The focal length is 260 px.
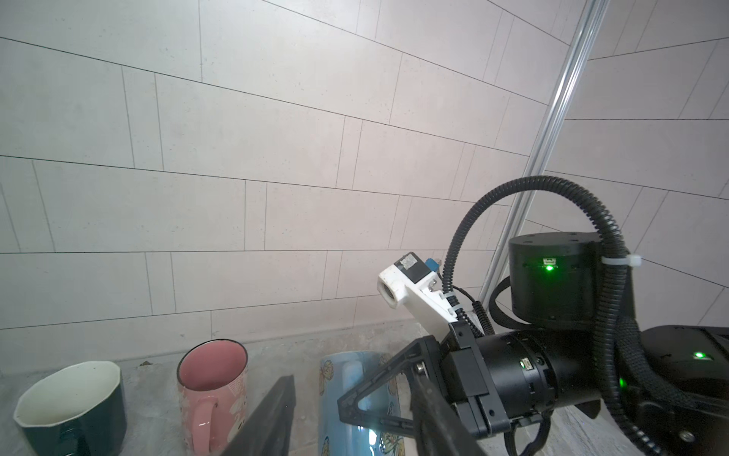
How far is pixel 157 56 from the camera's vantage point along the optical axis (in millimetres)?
364

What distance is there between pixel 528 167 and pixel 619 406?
70.8 centimetres

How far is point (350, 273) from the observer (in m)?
0.629

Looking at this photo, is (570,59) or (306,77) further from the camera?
(570,59)

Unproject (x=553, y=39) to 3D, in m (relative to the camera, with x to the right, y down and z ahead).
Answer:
(0.473, -0.446, 0.597)

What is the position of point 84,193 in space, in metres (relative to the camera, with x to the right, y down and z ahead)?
(-0.407, -0.071, 0.386)

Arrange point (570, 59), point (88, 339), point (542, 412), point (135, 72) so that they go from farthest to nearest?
1. point (570, 59)
2. point (88, 339)
3. point (135, 72)
4. point (542, 412)

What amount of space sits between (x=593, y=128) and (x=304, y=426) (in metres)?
0.869

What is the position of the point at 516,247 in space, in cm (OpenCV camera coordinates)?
(12.7, 0.3, 19.6)

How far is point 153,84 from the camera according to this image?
1.221 ft

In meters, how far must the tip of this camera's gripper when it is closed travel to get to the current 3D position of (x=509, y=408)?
0.158

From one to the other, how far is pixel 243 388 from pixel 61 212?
1.219 ft

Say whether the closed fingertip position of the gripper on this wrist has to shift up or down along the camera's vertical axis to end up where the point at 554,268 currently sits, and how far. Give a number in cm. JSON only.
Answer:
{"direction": "up", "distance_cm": 3.4}

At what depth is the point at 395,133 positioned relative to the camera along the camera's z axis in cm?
54.1

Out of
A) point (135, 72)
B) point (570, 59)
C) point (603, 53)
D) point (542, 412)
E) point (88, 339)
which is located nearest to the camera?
point (542, 412)

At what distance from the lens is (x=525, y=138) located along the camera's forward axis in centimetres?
68.1

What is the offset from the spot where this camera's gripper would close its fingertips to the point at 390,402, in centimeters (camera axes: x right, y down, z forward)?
(3.3, 7.4, 11.8)

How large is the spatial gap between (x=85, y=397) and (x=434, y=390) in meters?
0.477

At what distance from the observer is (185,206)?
44.4cm

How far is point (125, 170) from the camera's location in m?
0.395

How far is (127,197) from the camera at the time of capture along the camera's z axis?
407 mm

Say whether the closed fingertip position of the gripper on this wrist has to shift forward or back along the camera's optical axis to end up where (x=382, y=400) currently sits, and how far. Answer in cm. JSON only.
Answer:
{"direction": "forward", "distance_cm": 11.3}

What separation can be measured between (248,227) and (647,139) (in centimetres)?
83.8

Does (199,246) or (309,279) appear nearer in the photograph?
(199,246)

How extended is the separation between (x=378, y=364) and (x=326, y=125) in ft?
1.326

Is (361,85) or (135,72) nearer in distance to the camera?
(135,72)

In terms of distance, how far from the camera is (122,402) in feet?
1.058
